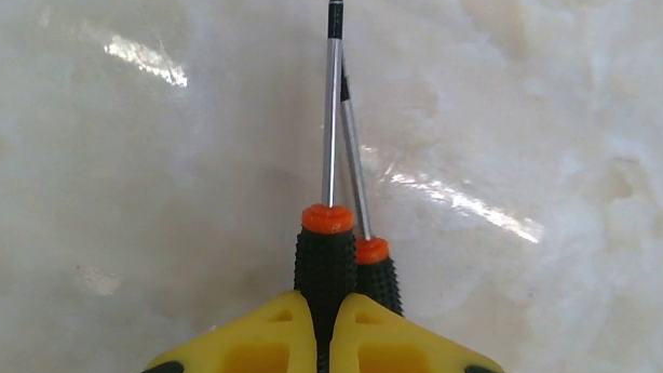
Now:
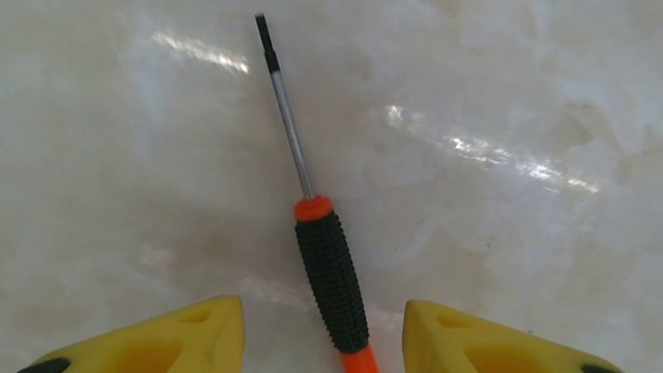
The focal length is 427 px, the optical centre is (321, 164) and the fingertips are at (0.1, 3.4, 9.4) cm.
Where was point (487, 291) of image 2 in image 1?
[525, 342]
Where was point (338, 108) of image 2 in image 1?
[398, 144]
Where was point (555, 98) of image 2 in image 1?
[604, 151]
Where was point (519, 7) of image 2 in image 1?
[580, 58]
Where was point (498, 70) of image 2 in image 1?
[555, 119]
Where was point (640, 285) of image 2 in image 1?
out of view
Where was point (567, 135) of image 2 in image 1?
[612, 188]
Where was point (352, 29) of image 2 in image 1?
[421, 63]
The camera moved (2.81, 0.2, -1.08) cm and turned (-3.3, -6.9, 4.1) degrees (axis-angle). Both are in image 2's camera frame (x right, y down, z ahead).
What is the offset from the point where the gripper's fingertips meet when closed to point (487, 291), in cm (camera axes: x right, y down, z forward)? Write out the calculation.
Same point in image 1: (525, 342)
Lens distortion: small
With the camera's turn undone = (525, 342) rotated by (3.3, 6.9, -4.1) degrees = (599, 308)
Shift in x = 599 − 487 = 112 px
Pixels from centre = 599 − 321 = 278 px
Depth = (focal length × move right − pixels from centre × move ahead) ÷ shift = (427 × 2.81 − 278 × (-1.08)) ÷ 112 = (1199.87 − (-300.24)) ÷ 112 = 1500.11 ÷ 112 = 13.4 cm
Right of the camera = (x − centre x) × depth ÷ focal length = (487 − 321) × 13.4 ÷ 427 = 5.2 cm
Down from the camera = (y − centre y) × depth ÷ focal length = (291 − 164) × 13.4 ÷ 427 = 4.0 cm
Offset = (right, down, depth) − fingertips = (5.2, 4.0, 13.4) − (0.1, 3.4, 9.4) = (5.1, 0.6, 4.0) cm
Between the fingers? no
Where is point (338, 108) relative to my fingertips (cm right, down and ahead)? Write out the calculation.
Same point in image 1: (398, 144)
Lens distortion: small
With the camera's turn undone = (398, 144) rotated by (3.3, 6.9, -4.1) degrees = (450, 111)
Shift in x = 450 − 338 = 112 px
Pixels from centre = 450 − 321 = 129 px
Depth = (focal length × move right − pixels from centre × move ahead) ÷ shift = (427 × 2.81 − 129 × (-1.08)) ÷ 112 = (1199.87 − (-139.32)) ÷ 112 = 1339.19 ÷ 112 = 12.0 cm
Right of the camera = (x − centre x) × depth ÷ focal length = (338 − 321) × 12.0 ÷ 427 = 0.5 cm
Down from the camera = (y − centre y) × depth ÷ focal length = (108 − 164) × 12.0 ÷ 427 = -1.6 cm
Offset = (right, down, depth) − fingertips = (0.5, -1.6, 12.0) − (0.1, 3.4, 9.4) = (0.4, -5.0, 2.6) cm
Between the fingers? no
